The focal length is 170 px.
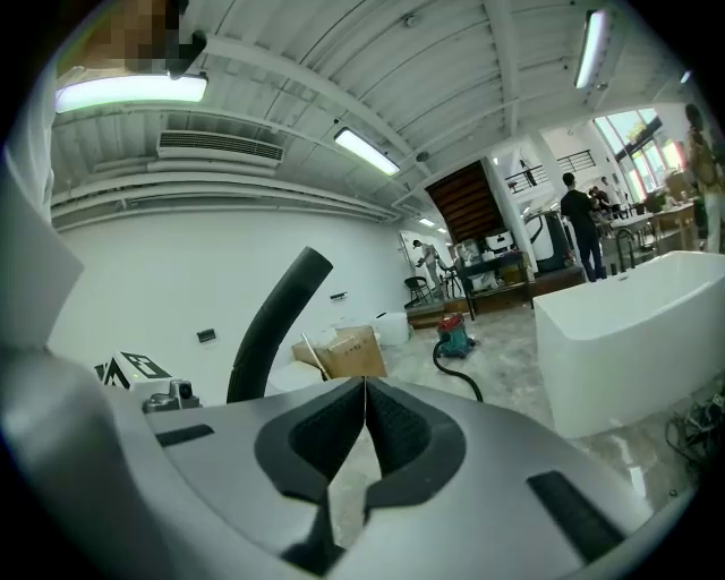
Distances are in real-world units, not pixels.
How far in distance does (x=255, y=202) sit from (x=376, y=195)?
94.03 inches

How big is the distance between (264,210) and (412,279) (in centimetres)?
321.6

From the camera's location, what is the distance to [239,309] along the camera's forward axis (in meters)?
1.600

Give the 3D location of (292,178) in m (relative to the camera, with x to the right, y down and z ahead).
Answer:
(-1.054, -1.667, 2.126)

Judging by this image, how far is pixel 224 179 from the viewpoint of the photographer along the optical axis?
1273 mm

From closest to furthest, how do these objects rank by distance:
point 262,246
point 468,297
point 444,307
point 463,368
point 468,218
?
point 463,368 → point 262,246 → point 468,297 → point 444,307 → point 468,218

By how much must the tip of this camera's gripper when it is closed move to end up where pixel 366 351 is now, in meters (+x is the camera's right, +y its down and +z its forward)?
(0.021, 0.516, 1.483)

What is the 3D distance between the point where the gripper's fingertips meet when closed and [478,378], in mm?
1587

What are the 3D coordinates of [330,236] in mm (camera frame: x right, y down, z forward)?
(-596, -962, 2822)

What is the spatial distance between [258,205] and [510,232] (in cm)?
456.6

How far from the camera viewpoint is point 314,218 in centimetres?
266.1

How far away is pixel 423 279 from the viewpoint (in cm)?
392.2

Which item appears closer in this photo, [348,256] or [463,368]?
[463,368]

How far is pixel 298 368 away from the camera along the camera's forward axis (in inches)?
60.25

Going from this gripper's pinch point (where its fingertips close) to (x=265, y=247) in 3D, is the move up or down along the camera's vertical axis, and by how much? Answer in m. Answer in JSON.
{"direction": "up", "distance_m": 0.627}

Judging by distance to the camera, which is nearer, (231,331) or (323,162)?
(231,331)

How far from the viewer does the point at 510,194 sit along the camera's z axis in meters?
2.186

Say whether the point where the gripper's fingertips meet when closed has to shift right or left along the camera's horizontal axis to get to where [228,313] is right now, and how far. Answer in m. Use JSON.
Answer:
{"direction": "left", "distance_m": 1.422}

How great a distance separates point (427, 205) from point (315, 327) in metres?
4.170

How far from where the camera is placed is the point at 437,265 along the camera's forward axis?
15.064 feet

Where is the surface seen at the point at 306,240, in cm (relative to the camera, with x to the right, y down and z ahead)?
(-88.4, -78.0, 245.2)

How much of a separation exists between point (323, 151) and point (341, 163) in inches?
15.70

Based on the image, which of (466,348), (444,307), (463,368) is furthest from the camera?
(444,307)

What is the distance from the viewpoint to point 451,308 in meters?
3.114

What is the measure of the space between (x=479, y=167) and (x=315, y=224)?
3476 mm

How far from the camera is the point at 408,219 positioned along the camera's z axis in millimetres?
4922
